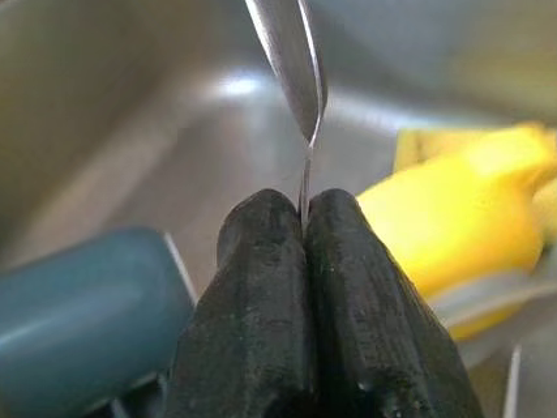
The distance between the lens and the spot at pixel (394, 234) is 22 centimeters.
From where the picture was taken, the spot at pixel (462, 149) is about 23 centimeters away.
The depth of the spot at pixel (515, 145) exceeds that of the spot at pixel (214, 370) by 17 centimeters.
Of the spot at pixel (381, 167) and the spot at pixel (441, 0), the one nearer the lens is the spot at pixel (441, 0).
By my estimate, the spot at pixel (532, 175) is 22 centimeters from the camera.
distance from the spot at pixel (441, 0) to the spot at pixel (214, 370) is roughly 28 centimeters
The spot at pixel (381, 167) and the spot at pixel (462, 149) are 12 centimeters apart.
